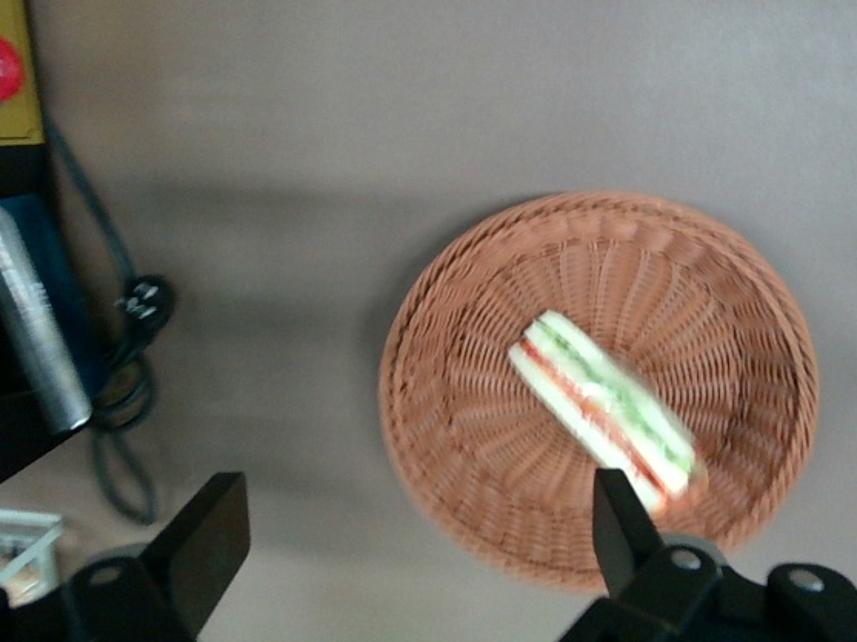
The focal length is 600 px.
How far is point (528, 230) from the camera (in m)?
0.381
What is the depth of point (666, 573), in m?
0.102
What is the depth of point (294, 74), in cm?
41.4
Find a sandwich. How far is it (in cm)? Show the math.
Pixel: (605, 408)
Edge pixels: (526, 329), (687, 490)
Size in pixels = sqrt((687 - 526)^2 + (490 - 329)^2) = 228 px
True size: about 14.4 cm
Depth = focal length * true size / size in pixels = 600 * 14.4 / 228 = 37.9 cm
